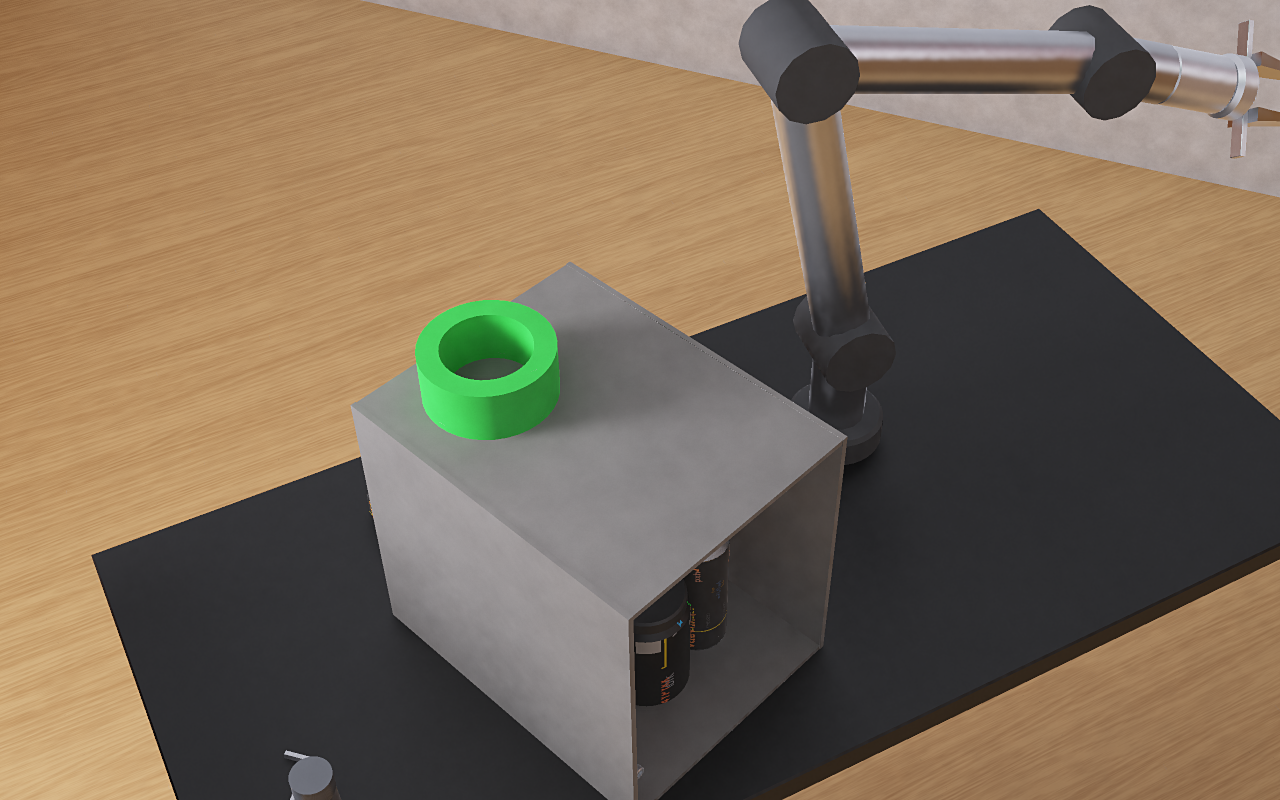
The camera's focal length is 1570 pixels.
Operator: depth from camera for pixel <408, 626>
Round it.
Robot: 1.4 m
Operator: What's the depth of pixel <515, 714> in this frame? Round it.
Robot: 1.4 m
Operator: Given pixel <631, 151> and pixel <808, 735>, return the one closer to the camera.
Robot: pixel <808, 735>
